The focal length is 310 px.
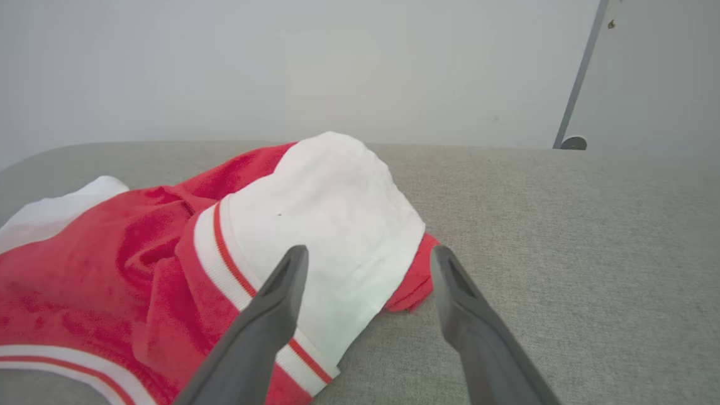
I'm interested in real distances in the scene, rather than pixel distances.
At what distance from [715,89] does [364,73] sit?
54.6 centimetres

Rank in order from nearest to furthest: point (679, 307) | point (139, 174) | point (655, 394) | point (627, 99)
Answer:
1. point (655, 394)
2. point (679, 307)
3. point (139, 174)
4. point (627, 99)

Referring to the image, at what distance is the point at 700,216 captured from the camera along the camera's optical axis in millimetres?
227

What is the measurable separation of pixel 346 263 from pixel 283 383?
0.201ft

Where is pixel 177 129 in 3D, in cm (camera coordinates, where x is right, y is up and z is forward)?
(-37.4, 14.8, 64.1)

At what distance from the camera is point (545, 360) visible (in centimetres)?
15.9

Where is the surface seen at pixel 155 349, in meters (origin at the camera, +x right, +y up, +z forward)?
(-0.093, -0.067, 0.142)

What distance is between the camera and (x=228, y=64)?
532 mm

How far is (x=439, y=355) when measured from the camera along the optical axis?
16.8cm

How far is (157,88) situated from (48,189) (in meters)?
0.29

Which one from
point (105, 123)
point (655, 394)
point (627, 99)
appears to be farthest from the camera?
point (105, 123)

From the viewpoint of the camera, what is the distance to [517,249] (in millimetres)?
215

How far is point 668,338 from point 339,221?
18.7cm

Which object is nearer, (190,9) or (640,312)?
(640,312)

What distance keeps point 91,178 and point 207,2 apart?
311 mm

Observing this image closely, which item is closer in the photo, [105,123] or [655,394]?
[655,394]

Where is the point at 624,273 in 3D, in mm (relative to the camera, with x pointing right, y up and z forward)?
(168, -45, 192)

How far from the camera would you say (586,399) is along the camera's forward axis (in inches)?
5.66

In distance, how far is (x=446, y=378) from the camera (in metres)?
0.16

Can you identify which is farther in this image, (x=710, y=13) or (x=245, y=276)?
(x=710, y=13)

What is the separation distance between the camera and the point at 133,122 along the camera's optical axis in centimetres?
65.3

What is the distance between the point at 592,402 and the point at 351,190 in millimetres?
154

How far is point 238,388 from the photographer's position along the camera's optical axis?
63 millimetres
